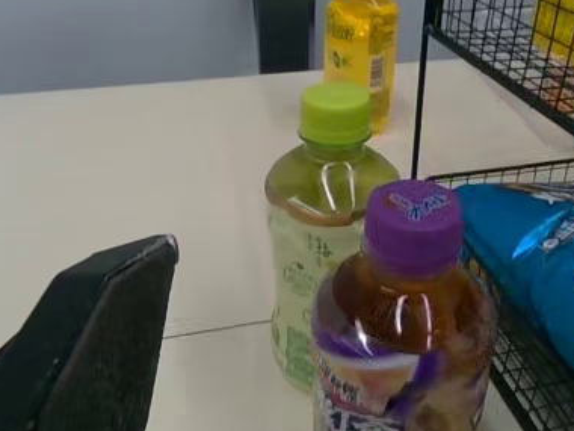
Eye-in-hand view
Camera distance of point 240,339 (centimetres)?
35.0
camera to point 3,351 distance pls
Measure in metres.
0.070
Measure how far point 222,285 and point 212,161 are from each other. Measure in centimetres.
16.4
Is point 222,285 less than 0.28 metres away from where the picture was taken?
no
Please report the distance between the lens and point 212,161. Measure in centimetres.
52.2
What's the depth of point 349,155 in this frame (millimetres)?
249
